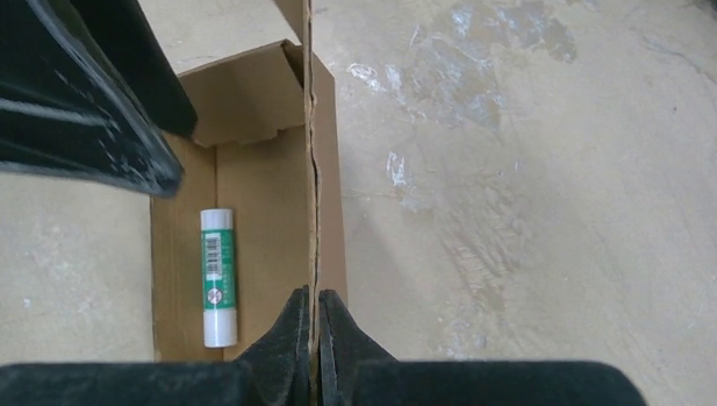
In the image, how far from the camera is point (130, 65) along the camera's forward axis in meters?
0.201

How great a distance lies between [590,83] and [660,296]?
0.157 metres

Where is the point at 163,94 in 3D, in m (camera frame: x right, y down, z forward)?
(-0.084, -0.046, 0.210)

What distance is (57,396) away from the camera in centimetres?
3.2

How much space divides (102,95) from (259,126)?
144 millimetres

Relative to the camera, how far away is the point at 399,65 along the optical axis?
1.232ft

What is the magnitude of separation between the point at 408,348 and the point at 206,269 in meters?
0.136

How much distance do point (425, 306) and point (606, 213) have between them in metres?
0.142

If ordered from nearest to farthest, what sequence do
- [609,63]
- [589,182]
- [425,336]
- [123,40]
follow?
[123,40] → [425,336] → [589,182] → [609,63]

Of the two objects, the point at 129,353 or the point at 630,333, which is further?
the point at 630,333

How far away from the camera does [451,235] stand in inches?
13.58

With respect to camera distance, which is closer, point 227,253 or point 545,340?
point 227,253

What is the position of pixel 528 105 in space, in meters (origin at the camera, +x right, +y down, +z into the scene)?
(0.122, -0.071, 0.374)

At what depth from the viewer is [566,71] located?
0.384 metres

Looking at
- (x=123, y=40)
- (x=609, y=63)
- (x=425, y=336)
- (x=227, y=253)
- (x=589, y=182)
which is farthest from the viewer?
(x=609, y=63)

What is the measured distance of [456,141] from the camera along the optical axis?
1.190 ft

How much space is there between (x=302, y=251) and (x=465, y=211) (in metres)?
0.118

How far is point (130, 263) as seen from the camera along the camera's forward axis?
325mm

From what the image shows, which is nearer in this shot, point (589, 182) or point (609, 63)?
point (589, 182)

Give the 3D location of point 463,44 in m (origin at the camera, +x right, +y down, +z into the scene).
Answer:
(0.078, -0.119, 0.384)

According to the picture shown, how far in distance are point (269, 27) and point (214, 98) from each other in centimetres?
12.6

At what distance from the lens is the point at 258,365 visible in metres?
0.085

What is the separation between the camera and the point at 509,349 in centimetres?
32.8
